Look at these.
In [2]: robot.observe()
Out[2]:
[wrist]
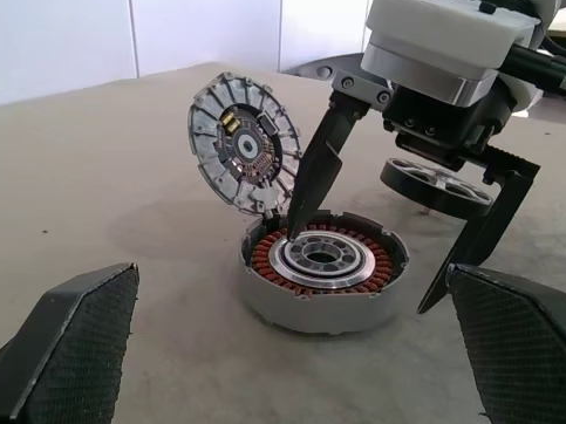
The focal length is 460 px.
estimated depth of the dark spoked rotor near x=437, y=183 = 306 millimeters
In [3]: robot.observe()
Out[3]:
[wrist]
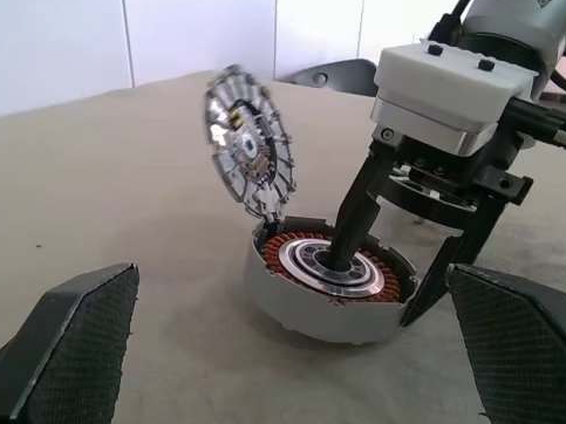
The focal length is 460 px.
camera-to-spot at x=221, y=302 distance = 258 millimeters
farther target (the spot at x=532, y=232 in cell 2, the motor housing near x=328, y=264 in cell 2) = the spot at x=532, y=232 in cell 2
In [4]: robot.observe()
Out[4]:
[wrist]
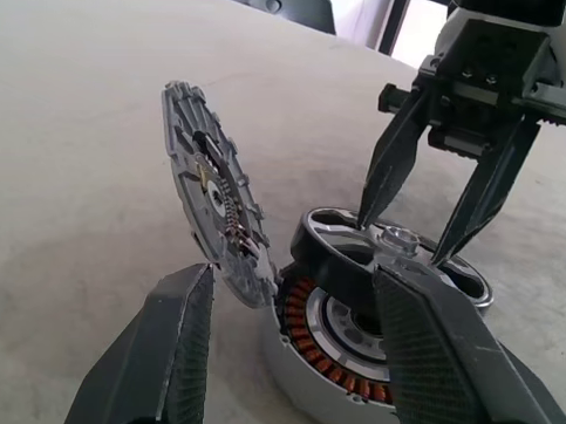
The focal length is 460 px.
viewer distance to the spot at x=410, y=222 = 305 millimeters
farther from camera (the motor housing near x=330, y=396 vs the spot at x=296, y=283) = the spot at x=296, y=283
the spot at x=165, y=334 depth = 70 millimeters
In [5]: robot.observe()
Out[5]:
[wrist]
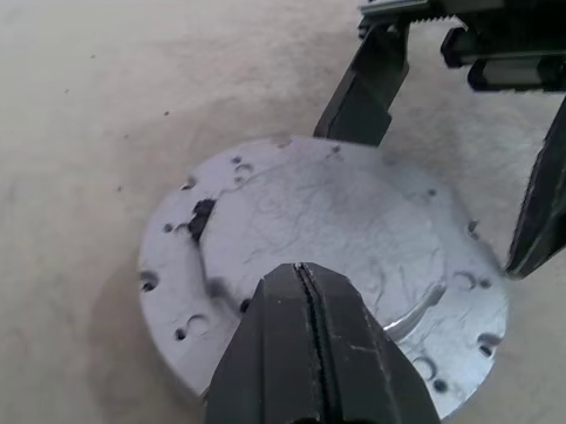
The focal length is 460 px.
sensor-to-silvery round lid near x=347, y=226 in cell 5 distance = 124 millimeters
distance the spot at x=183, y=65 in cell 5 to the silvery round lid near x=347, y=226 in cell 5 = 135 millimeters
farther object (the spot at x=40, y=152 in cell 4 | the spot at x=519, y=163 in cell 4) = the spot at x=40, y=152 in cell 4
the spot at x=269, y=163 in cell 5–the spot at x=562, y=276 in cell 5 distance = 103 millimeters
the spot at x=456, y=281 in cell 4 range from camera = 203 millimeters
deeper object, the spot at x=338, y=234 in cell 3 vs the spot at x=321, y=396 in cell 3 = the spot at x=338, y=234 in cell 3
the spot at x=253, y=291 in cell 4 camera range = 151 millimeters
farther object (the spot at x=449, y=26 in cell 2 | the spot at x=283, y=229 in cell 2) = the spot at x=283, y=229 in cell 2
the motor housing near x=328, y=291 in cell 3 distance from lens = 228 millimeters
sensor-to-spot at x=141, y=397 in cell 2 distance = 188 millimeters
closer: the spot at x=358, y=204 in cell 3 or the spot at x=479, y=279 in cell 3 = the spot at x=479, y=279 in cell 3
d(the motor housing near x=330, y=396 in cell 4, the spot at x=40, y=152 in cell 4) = 228 millimeters
